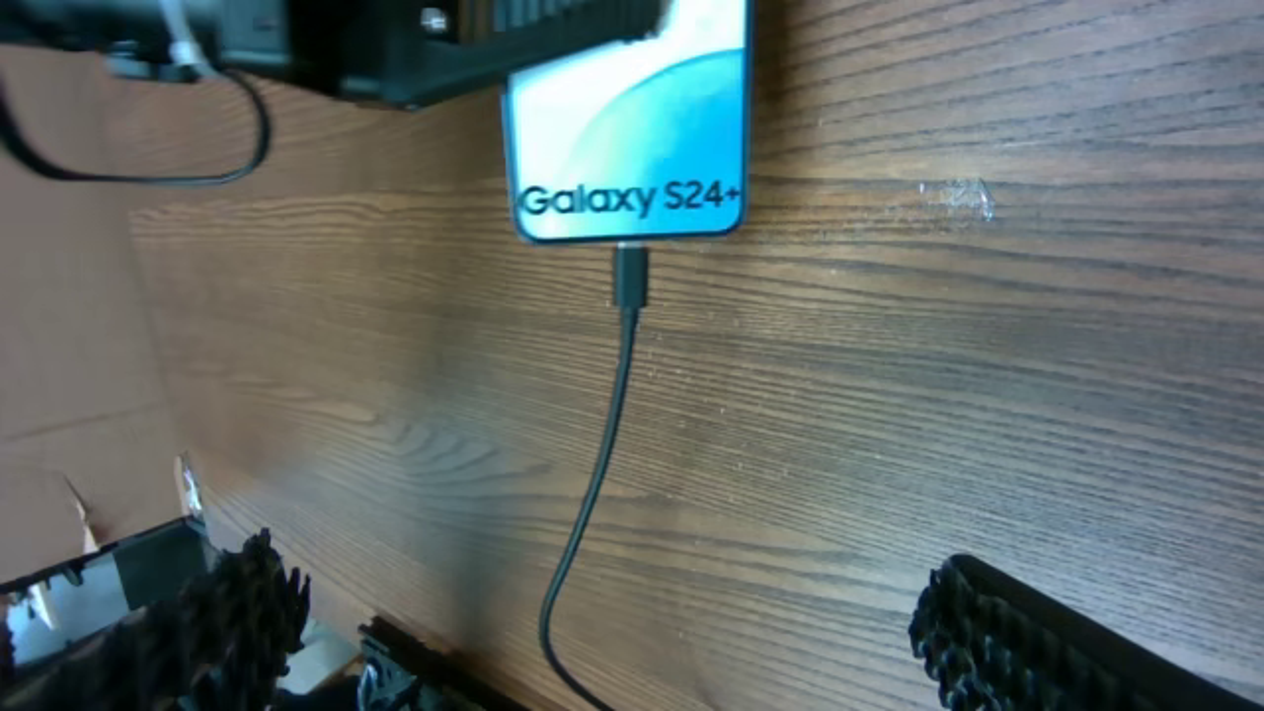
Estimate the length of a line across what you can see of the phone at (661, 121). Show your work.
True span ≈ 7.3 cm
Endpoints: (504, 121), (747, 121)
Span in the image = 747 - 504 = 243 px
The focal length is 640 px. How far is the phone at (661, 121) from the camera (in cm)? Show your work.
Distance from the camera = focal length * true span / span in the image = 640 * 7.3 / 243 = 19.2 cm
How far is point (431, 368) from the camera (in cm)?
42.7
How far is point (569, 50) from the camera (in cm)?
17.8
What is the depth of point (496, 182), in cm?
35.1
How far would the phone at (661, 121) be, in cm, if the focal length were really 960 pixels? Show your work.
Distance from the camera = focal length * true span / span in the image = 960 * 7.3 / 243 = 28.8 cm
